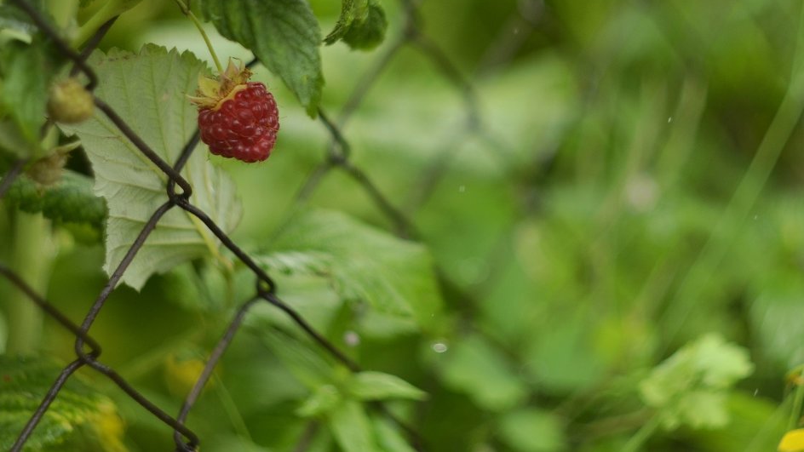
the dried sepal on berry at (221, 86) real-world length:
14 mm
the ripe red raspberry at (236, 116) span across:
17 mm
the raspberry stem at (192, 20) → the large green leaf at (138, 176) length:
40 mm
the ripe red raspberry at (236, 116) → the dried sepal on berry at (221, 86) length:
10 mm
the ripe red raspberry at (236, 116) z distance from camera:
304 mm
